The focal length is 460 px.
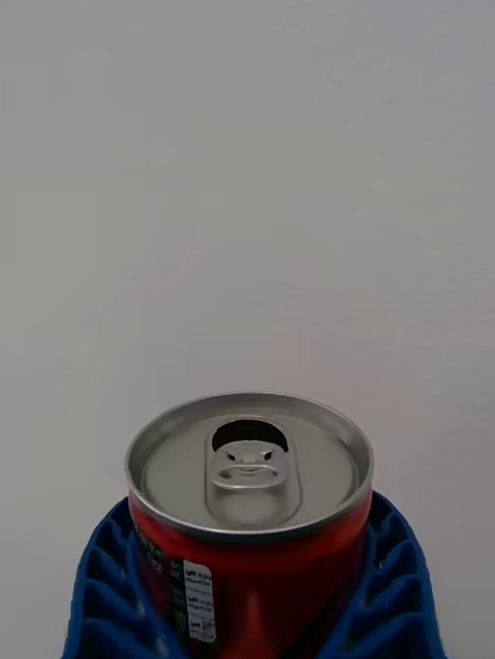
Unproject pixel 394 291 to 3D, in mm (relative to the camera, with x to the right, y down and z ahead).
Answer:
(69, -18, 213)

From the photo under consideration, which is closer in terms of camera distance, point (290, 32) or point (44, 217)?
point (290, 32)

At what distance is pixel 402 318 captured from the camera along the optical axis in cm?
21.3

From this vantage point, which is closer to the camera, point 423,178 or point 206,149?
point 423,178

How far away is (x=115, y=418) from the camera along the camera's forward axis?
25.8 centimetres

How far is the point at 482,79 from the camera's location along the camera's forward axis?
193 mm

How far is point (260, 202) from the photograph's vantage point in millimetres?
224

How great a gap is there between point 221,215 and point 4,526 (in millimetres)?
239

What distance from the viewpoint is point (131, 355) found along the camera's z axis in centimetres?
25.0

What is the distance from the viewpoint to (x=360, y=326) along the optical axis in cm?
21.9

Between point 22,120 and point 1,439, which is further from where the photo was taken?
point 1,439

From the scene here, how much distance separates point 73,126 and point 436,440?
0.24 meters

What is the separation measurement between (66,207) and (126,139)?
49 millimetres

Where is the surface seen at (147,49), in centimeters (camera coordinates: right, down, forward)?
(-5.0, -14.0, 23.0)

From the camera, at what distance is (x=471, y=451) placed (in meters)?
0.21

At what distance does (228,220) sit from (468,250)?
0.370 ft

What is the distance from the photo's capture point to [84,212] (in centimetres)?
24.6
